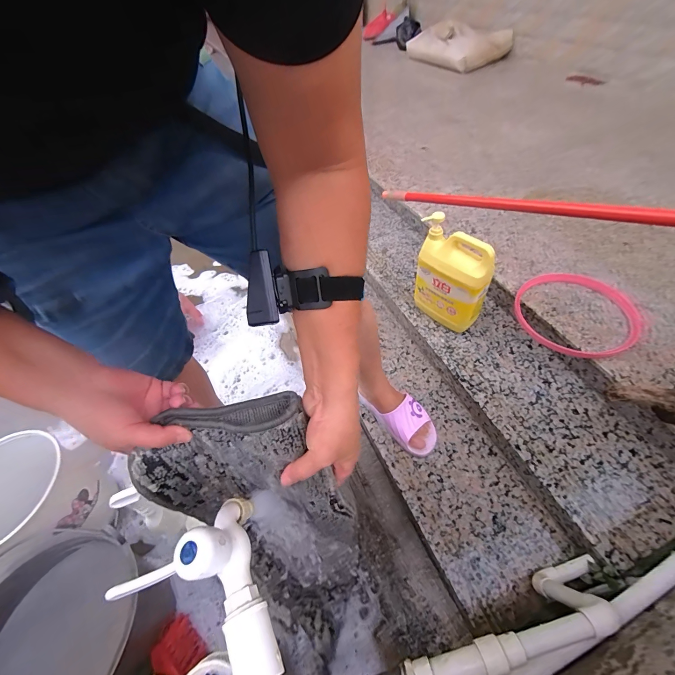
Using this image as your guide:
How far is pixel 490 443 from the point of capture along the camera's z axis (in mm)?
727

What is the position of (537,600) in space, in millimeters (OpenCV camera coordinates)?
(352, 463, 554)

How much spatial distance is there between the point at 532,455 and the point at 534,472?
0.031m

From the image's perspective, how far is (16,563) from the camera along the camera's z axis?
570 mm

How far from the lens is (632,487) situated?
585mm

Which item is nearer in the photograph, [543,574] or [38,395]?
[38,395]

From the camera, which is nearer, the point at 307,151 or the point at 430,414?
the point at 307,151

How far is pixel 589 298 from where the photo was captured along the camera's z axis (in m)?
0.765

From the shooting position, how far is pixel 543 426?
675 mm

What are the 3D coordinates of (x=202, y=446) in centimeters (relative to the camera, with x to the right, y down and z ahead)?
(-14.8, 12.0, 34.5)

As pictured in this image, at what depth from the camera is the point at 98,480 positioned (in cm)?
77.5

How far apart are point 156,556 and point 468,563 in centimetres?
70.5

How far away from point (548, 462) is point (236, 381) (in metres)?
0.864

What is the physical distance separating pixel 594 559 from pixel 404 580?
35.6 centimetres

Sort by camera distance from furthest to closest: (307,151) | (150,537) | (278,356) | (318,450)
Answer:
(278,356), (150,537), (318,450), (307,151)

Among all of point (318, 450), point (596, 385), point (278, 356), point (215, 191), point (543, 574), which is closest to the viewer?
point (318, 450)

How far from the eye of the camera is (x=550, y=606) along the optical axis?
0.542 meters

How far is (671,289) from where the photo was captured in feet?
2.405

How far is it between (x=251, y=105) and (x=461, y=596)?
2.592 feet

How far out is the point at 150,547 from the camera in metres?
0.760

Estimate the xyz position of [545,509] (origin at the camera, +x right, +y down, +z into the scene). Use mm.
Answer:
(417, 345, 631)

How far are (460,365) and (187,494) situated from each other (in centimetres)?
65.5

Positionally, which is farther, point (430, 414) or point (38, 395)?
point (430, 414)
